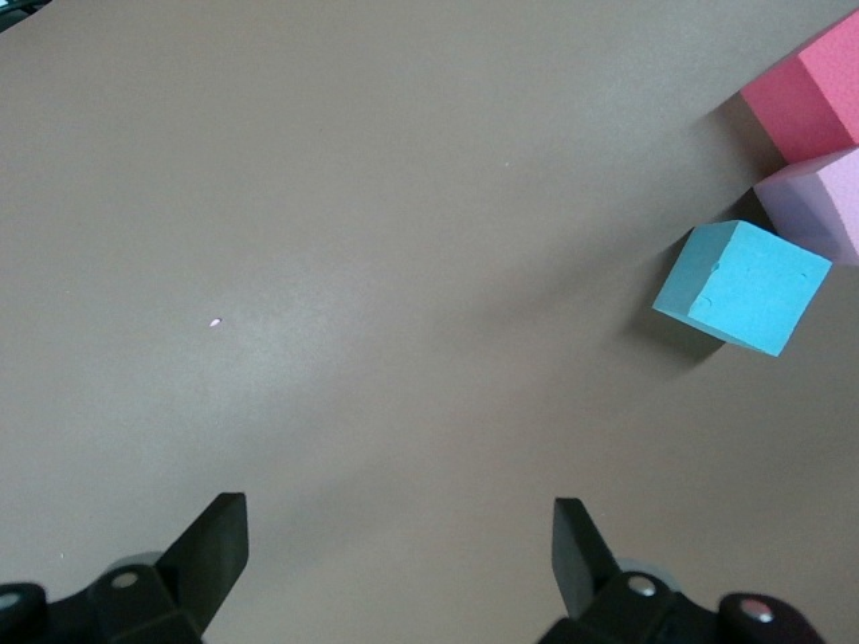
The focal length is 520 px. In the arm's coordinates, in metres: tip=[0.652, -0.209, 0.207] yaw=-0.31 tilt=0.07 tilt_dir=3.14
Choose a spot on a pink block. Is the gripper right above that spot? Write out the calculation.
Pink block: pixel (803, 99)
Going straight down, the gripper lands at: (438, 382)
Gap right in the picture ≈ 0.215 m
Gap up in the picture ≈ 0.173 m
Picture right, in the arm's axes = (cos(yaw), sin(yaw)) = (cos(-0.31), sin(-0.31)) = (0.952, -0.305)
Picture up, in the arm's axes = (-sin(yaw), cos(yaw)) = (0.305, 0.952)
Move = gap right × picture right + gap up × picture up = 0.215 × (0.952, -0.305) + 0.173 × (0.305, 0.952) = (0.257, 0.099) m
Target = tip + move = (0.652, -0.209) + (0.257, 0.099) = (0.909, -0.110) m
Distance to move = √(0.257² + 0.099²) = 0.275 m
Lined up (within 0.02 m)? 0.275 ≥ 0.02, so no
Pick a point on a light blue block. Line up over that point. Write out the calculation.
Light blue block: pixel (741, 285)
Going straight down, the gripper lands at: (438, 382)
Gap right in the picture ≈ 0.180 m
Gap up in the picture ≈ 0.068 m
Picture right, in the arm's axes = (cos(yaw), sin(yaw)) = (cos(-0.31), sin(-0.31)) = (0.952, -0.305)
Picture up, in the arm's axes = (-sin(yaw), cos(yaw)) = (0.305, 0.952)
Move = gap right × picture right + gap up × picture up = 0.180 × (0.952, -0.305) + 0.068 × (0.305, 0.952) = (0.192, 0.010) m
Target = tip + move = (0.652, -0.209) + (0.192, 0.010) = (0.844, -0.199) m
Distance to move = √(0.192² + 0.010²) = 0.192 m
Already lined up (within 0.02 m)? 0.192 ≥ 0.02, so no
